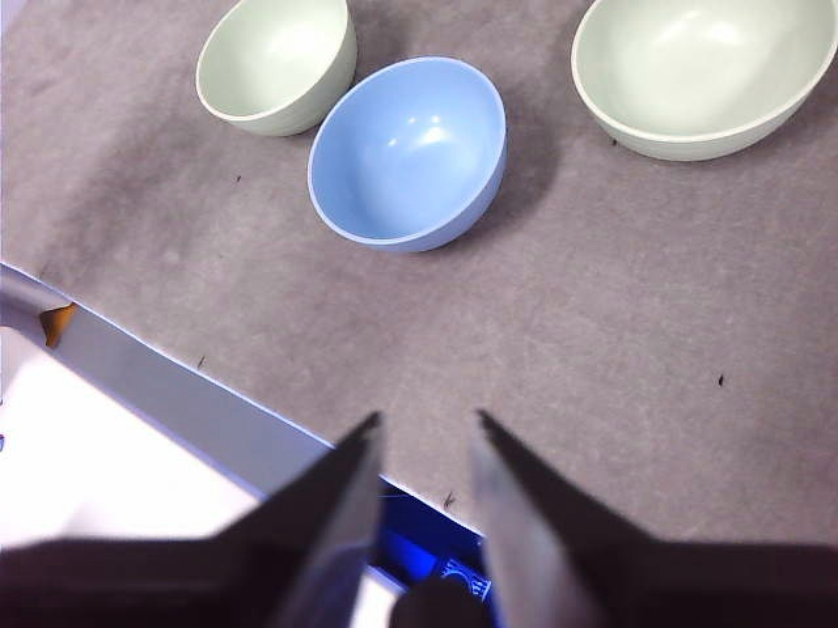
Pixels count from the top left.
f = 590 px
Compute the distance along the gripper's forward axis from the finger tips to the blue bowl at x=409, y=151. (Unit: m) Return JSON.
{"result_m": 0.329}
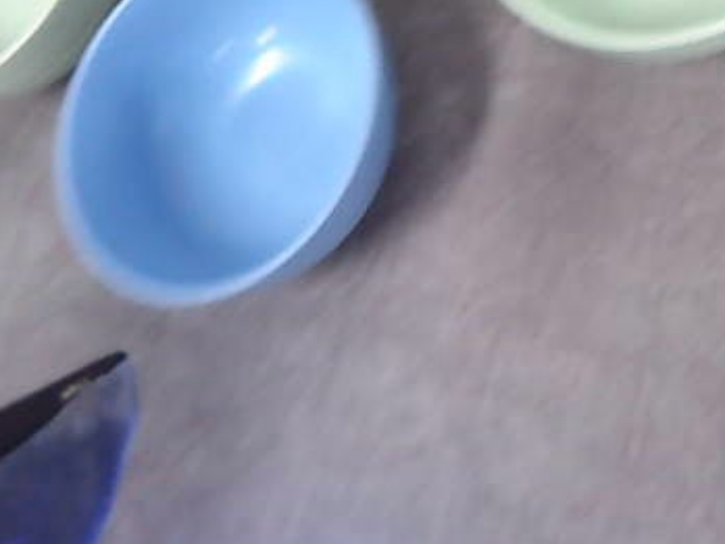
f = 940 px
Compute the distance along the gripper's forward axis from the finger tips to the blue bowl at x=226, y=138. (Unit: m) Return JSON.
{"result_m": 0.261}
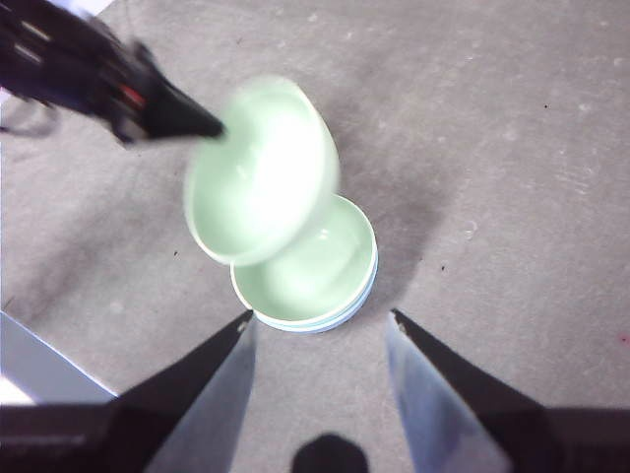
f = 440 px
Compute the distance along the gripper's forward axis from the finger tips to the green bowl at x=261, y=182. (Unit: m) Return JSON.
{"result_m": 0.259}
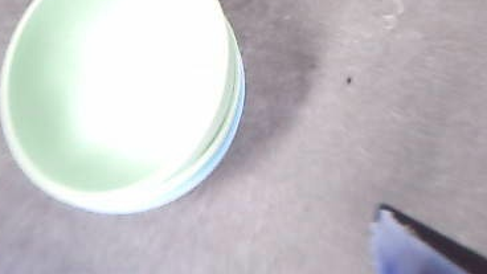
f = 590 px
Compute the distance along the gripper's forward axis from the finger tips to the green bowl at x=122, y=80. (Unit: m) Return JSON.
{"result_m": 0.232}
